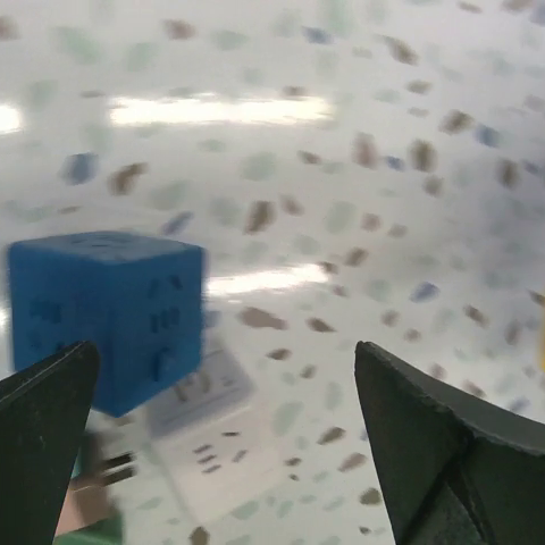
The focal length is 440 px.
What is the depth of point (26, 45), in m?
0.193
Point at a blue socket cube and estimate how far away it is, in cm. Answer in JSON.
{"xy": [122, 292], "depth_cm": 15.4}
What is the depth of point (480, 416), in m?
0.084
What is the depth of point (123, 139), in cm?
21.4
